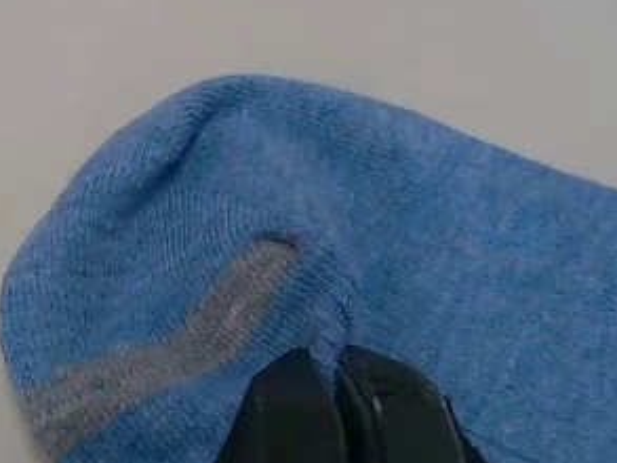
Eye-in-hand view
Prompt: What distance is the surface at (548, 268) from the camera at? Give it in metres. Roughly is fine.
Response: 0.11

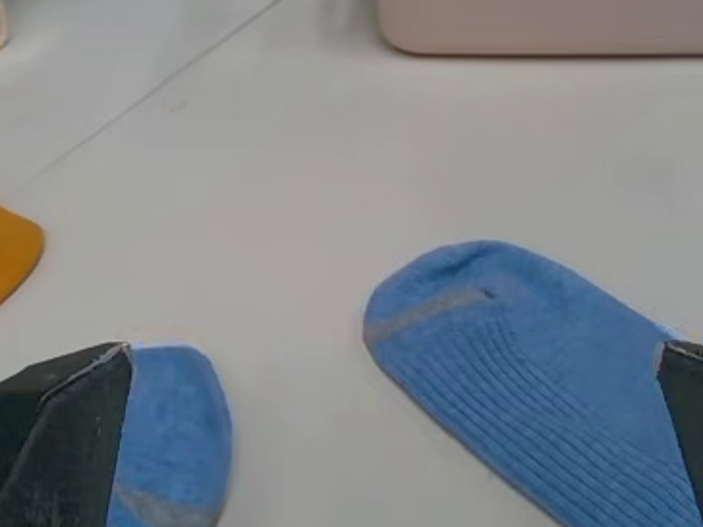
Prompt: What distance is the surface at (331, 305) from the camera at? Give it in metres. Roughly is fine.
Response: 0.25

